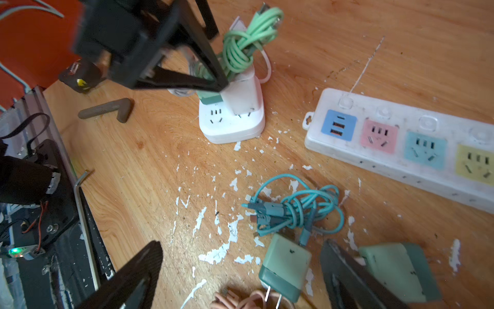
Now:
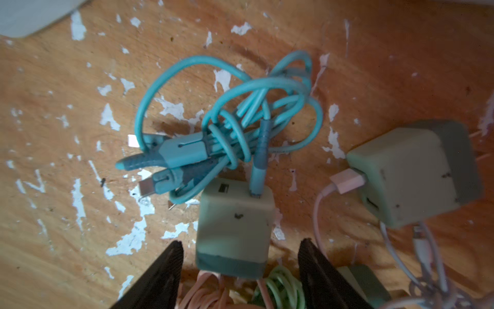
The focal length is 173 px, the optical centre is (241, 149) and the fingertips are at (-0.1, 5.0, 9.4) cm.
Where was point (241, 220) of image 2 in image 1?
[293, 254]
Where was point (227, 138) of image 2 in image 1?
[294, 210]
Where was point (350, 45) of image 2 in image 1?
[361, 190]
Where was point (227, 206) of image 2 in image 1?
[286, 244]
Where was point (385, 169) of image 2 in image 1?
[375, 255]
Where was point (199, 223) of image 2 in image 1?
[269, 249]
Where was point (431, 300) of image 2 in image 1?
out of view
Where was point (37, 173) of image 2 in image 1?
[188, 197]
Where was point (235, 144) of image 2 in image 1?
[297, 215]
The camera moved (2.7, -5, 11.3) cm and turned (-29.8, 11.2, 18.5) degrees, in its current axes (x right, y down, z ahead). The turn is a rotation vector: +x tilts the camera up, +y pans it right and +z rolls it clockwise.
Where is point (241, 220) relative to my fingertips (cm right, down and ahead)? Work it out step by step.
Match in image 1: (293, 254)
Lens distortion: small, but non-square pixels can throw off triangulation
Depth ≈ 9.0 cm
Right of the camera ≈ 0.0 cm
Down from the camera ≈ 3.5 cm
From the fingertips = (right, down, depth) − fingertips = (0.0, 3.5, 9.0) − (-0.1, 5.0, 9.4) = (0.1, -1.5, -0.4) cm
Is that point where the fingertips would close? maybe
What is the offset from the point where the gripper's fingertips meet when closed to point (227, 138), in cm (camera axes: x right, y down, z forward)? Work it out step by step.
Match in image 1: (294, 210)
Lens distortion: small, but non-square pixels can throw off triangulation
Depth ≈ 8.8 cm
Right of the camera = (x − centre x) × depth ÷ focal length = (227 − 241) × 8.8 ÷ 173 = -0.7 cm
Down from the camera = (y − centre y) × depth ÷ focal length = (138 − 149) × 8.8 ÷ 173 = -0.6 cm
From the fingertips = (right, down, depth) − fingertips = (-0.7, -0.6, 8.8) − (-0.1, 5.0, 9.4) = (-0.6, -5.6, -0.6) cm
Is that point where the fingertips would close? no
